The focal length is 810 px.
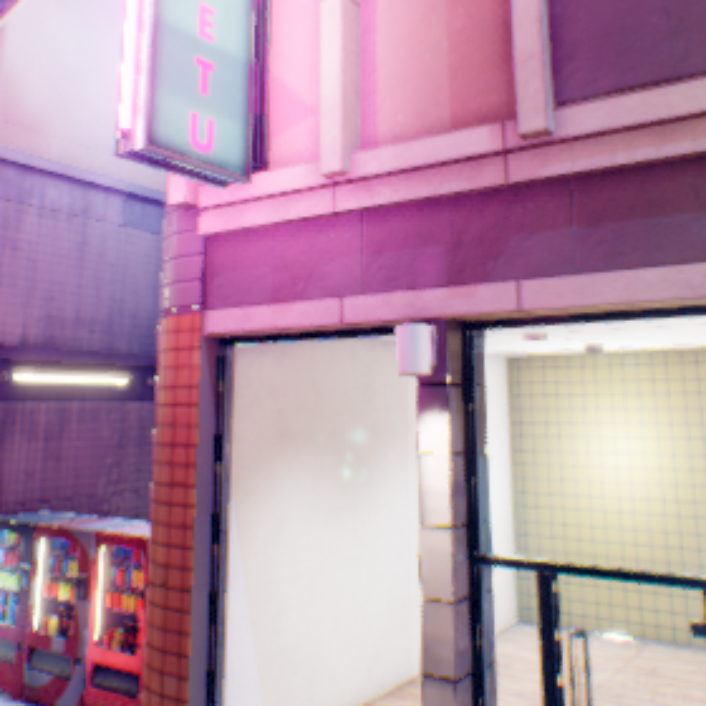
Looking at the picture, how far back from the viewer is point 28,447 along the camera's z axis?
39.8 feet

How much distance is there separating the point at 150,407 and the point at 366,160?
26.6 feet

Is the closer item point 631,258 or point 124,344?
point 631,258

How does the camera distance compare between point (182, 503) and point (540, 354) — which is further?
point (540, 354)

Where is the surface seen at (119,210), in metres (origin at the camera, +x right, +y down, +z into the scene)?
(-3.94, -2.47, 13.45)

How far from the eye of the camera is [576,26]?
6.09 meters

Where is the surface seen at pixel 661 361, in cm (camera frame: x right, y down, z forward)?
(496, 6, 1308)

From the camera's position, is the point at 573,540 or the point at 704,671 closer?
the point at 704,671

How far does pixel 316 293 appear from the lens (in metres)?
7.70

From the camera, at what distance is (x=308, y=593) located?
9853 mm

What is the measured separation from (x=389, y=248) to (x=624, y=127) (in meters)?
2.32

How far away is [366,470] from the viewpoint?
1094 cm

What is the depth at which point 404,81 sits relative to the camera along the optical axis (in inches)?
283

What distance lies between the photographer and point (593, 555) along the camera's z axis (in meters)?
13.6

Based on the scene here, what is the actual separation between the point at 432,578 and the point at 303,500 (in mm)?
3144

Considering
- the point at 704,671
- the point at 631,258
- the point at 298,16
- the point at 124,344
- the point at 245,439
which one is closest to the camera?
the point at 631,258

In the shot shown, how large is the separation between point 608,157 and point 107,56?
10.2 m

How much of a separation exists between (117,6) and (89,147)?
272cm

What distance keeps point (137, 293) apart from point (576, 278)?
9.29 m

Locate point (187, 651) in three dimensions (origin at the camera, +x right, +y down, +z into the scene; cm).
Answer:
(-158, 277, 829)

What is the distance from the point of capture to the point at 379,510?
36.6 ft

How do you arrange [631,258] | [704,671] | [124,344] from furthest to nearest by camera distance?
[124,344], [704,671], [631,258]

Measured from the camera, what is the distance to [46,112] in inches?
484
